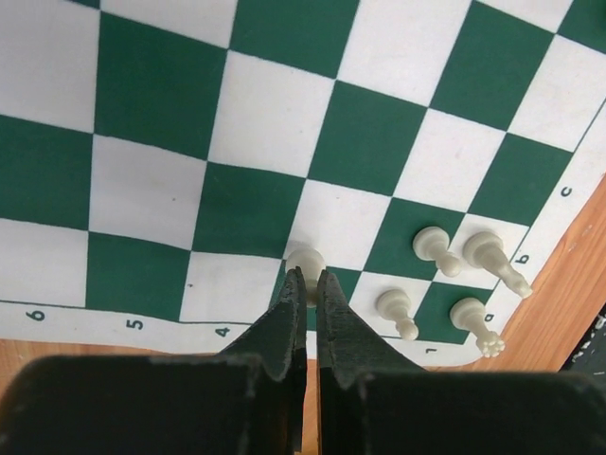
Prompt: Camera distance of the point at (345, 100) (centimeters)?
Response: 14.3

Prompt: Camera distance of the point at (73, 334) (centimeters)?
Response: 17.3

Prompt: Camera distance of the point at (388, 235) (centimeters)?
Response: 17.5

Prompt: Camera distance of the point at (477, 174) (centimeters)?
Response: 16.8

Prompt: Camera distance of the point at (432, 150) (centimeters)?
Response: 15.9

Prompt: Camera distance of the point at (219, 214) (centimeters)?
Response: 15.7

